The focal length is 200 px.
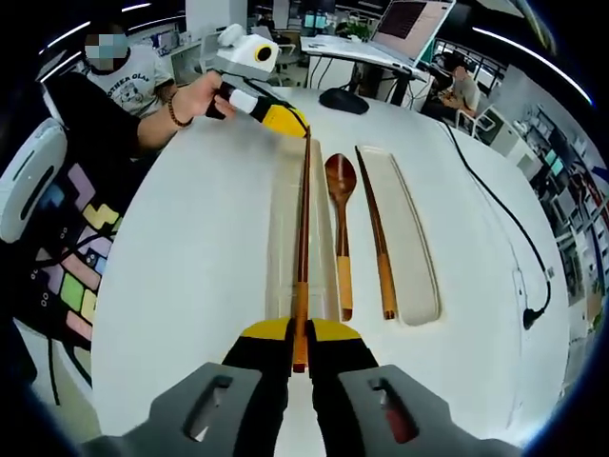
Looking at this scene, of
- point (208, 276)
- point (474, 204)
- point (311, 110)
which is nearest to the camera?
point (208, 276)

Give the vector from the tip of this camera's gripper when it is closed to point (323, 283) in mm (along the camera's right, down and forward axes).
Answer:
(6, -8, 39)

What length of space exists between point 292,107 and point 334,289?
0.711 ft

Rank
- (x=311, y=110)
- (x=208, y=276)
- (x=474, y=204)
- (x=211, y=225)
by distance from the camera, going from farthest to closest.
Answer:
(x=311, y=110) → (x=474, y=204) → (x=211, y=225) → (x=208, y=276)

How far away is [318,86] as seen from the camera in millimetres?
1491

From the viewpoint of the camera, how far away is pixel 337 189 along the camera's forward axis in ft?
0.699

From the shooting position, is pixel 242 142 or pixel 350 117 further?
pixel 350 117

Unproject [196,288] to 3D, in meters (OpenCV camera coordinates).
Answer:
(-0.093, 0.053, 0.154)

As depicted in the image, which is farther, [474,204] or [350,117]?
[350,117]

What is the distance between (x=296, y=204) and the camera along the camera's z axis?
20.7cm

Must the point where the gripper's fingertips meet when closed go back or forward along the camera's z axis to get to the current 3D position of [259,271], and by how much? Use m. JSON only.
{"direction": "forward", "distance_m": 0.040}

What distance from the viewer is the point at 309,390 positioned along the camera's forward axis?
11.8cm

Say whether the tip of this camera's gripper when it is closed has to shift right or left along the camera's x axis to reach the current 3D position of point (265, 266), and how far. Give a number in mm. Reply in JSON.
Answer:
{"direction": "left", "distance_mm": 44}

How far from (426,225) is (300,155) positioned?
18.3cm

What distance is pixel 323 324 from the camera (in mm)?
100

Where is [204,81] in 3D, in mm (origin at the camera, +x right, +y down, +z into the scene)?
(-139, -208, 201)

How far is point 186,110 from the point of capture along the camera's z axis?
0.235 m

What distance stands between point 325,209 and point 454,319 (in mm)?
189

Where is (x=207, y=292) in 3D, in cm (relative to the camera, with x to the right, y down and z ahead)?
(-8.1, 5.5, 15.3)

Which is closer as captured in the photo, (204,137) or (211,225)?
(211,225)

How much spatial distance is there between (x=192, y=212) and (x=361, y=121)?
32.0 centimetres

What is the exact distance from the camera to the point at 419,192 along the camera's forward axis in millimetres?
239

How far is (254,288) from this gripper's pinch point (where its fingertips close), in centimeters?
6.1

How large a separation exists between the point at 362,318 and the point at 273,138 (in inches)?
10.03

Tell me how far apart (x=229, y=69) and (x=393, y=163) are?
0.859 ft

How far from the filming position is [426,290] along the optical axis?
0.168 metres

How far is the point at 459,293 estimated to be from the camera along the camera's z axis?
166 millimetres
